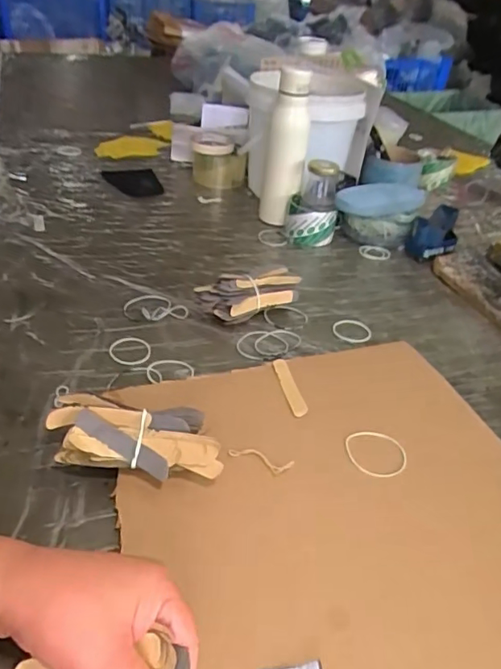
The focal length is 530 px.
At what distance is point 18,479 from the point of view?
0.433 metres

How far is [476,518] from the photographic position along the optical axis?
436mm

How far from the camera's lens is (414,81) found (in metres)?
2.262

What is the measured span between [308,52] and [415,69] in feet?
4.424

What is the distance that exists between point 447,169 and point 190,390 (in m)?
0.820

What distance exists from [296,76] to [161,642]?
701 mm

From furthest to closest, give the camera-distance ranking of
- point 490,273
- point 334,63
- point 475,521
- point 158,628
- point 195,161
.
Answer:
1. point 334,63
2. point 195,161
3. point 490,273
4. point 475,521
5. point 158,628

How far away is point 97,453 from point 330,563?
7.94 inches

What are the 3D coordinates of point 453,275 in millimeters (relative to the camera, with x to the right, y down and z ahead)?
(306, -89, 792)

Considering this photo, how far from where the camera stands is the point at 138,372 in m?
0.562

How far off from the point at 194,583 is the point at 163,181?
2.577ft

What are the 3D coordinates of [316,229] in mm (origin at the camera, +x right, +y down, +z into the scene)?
(105, -166, 832)

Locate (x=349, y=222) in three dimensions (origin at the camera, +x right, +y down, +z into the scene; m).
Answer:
(0.166, -0.186, 0.879)

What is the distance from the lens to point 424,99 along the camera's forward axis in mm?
2140

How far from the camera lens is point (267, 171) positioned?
39.07 inches

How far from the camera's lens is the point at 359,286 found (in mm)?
768

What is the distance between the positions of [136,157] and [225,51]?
587 millimetres

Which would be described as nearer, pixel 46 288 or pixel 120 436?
pixel 120 436

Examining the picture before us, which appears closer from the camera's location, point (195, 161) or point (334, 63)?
point (195, 161)

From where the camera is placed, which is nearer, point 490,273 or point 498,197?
point 490,273

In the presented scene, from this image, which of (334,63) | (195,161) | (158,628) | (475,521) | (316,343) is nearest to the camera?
(158,628)

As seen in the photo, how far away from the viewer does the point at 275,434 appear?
0.493 meters

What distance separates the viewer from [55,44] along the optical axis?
7.756 feet
